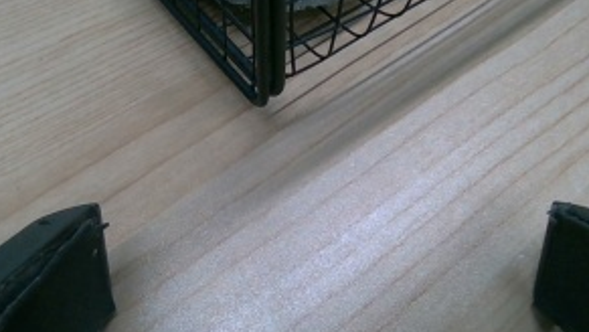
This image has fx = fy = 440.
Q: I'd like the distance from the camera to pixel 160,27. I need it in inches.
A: Around 5.5 in.
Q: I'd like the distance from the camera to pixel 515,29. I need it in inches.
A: Around 5.6 in.
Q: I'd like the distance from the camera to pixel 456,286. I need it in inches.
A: Around 3.9 in.
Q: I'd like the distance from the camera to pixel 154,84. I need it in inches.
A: Around 5.0 in.
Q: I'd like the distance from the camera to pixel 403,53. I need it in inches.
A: Around 5.3 in.
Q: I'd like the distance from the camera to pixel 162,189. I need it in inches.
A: Around 4.3 in.
